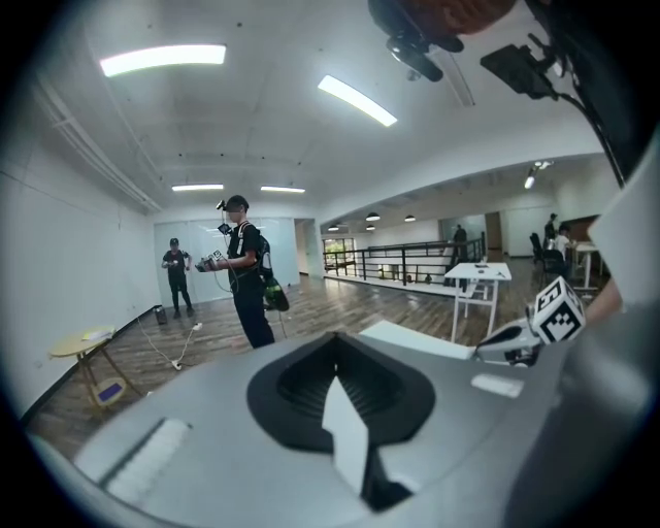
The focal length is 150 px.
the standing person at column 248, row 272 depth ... 4 feet
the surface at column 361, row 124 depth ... 8 feet
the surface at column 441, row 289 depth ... 9 feet
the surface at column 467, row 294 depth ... 5 feet
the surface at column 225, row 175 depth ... 11 feet
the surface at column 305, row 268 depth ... 19 feet
